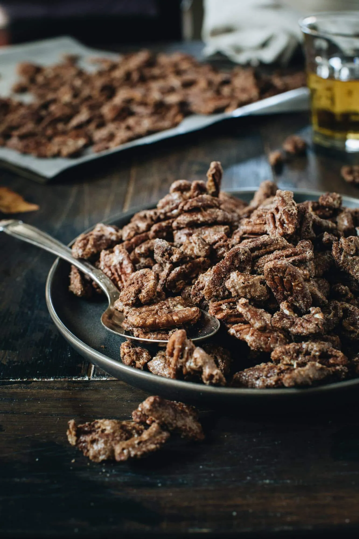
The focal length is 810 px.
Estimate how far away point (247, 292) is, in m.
0.314
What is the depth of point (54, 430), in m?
0.301
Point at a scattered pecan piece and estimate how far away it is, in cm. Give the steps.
Pixel: (108, 437)
Opposite edges: (68, 438), (168, 436)
Size in pixels = sqrt((168 - 68)**2 + (438 - 436)**2) = 100 px
True size ~ 3.6 cm
Distance from the camera = focal length * true size / size in pixels = 810 * 3.6 / 100 = 29.2 cm
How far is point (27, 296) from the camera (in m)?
0.396
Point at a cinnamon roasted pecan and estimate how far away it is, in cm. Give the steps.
Pixel: (162, 314)
Opposite edges: (126, 318), (200, 311)
Size in pixels = sqrt((200 - 126)**2 + (318 - 311)**2) = 74 px
True size ~ 2.8 cm
Distance from the camera = focal length * true size / size in pixels = 810 * 2.8 / 74 = 30.6 cm
